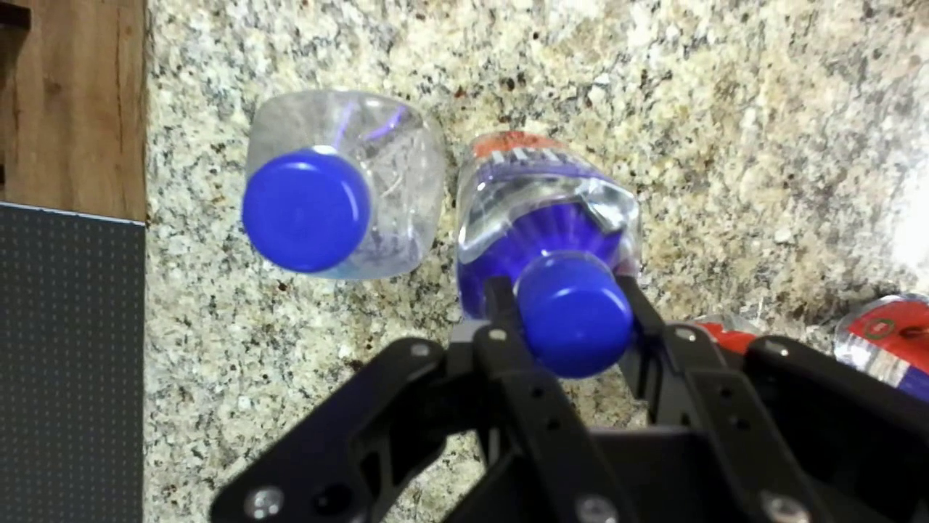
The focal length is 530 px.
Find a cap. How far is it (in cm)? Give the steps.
Pixel: (576, 324)
Endpoints: (558, 252), (593, 374)
Size in pixels = sqrt((593 - 558)**2 + (374 - 252)**2) = 127 px
Physical size ~ 3.4 cm
Distance = focal length * physical size / size in pixels = 530 * 3.4 / 127 = 14.2 cm
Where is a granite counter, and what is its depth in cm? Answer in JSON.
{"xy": [741, 131], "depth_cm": 30.6}
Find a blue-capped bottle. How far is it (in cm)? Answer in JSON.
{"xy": [545, 189], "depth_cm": 16.5}
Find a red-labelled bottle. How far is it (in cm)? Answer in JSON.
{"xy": [888, 335], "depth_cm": 29.9}
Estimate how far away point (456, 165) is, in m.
0.303
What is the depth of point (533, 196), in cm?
16.4
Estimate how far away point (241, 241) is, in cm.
31.2
